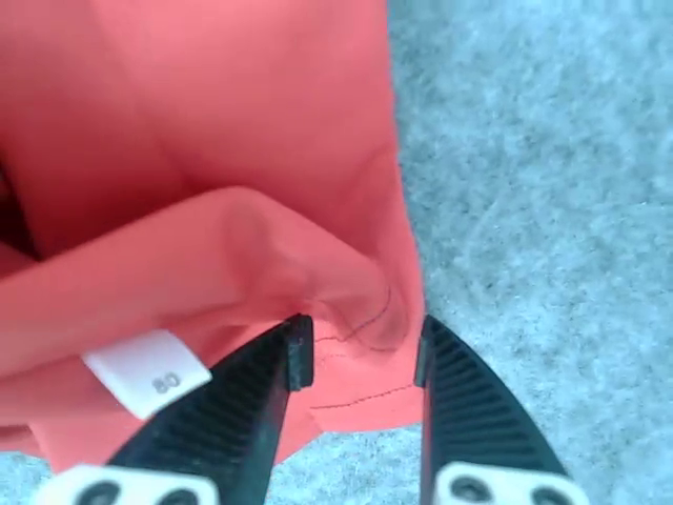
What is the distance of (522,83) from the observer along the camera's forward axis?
0.399 feet

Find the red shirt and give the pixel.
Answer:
[242,136]

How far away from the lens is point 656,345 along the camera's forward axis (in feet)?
0.515

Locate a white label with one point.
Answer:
(147, 372)

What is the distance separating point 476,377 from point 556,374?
72 millimetres

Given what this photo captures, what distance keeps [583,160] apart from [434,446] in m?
0.089

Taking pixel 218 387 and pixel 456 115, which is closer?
pixel 218 387

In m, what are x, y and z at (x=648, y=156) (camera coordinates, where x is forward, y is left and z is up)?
(0.130, -0.082, 0.026)

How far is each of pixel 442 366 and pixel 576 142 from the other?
71mm

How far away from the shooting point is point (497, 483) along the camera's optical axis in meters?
0.073

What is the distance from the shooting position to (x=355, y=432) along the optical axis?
0.580ft

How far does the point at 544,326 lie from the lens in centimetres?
15.4

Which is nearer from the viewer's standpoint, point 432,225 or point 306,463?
point 432,225

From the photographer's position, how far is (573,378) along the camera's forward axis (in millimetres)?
164

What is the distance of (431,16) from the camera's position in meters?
0.115

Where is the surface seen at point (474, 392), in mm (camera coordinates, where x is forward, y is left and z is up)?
(101, -27, -30)

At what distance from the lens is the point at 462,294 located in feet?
0.490

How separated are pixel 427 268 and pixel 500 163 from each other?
1.47 inches

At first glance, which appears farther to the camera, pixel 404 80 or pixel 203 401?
pixel 404 80
